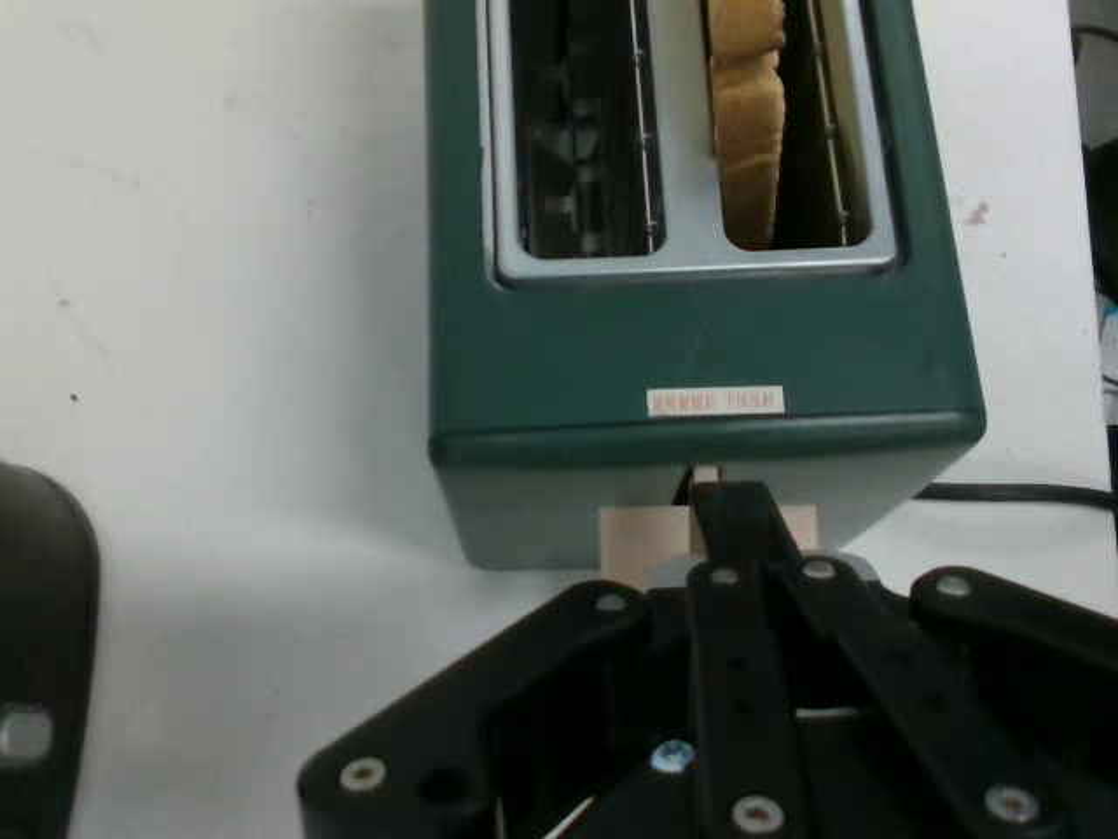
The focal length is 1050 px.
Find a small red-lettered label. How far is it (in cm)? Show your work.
Pixel: (676, 401)
Opposite edges: (648, 403), (783, 400)
Apparent span = √((783 - 648)² + (403 - 400)²) = 135 px
Actual span ≈ 3.0 cm
Distance = focal length × actual span / apparent span = 1050 × 3.0 / 135 = 23.3 cm
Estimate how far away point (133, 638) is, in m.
0.37
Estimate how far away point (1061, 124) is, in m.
0.44
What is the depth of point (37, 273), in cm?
42.0
